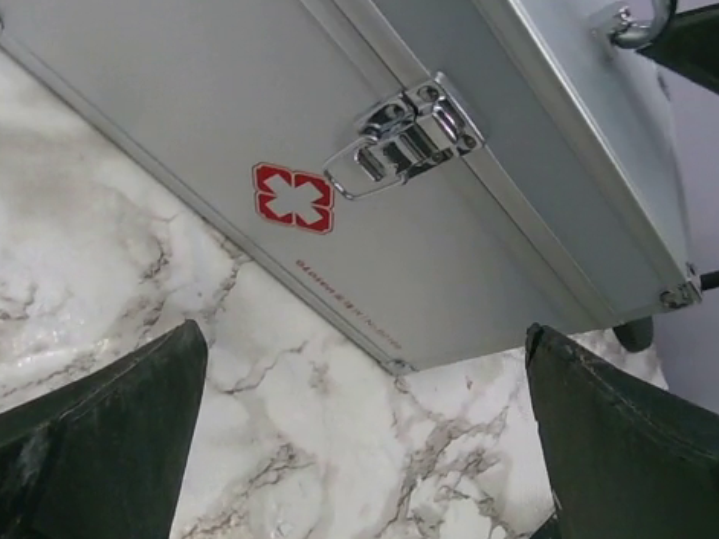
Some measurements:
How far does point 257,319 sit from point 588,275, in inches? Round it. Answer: ~6 inches
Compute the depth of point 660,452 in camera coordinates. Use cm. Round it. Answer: Depth: 7 centimetres.
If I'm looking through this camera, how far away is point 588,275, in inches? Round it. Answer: 9 inches or so.
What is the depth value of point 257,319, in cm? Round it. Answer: 27 centimetres or so.
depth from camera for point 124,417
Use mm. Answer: Roughly 107 millimetres from the viewpoint.
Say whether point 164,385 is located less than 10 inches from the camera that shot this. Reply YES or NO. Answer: YES
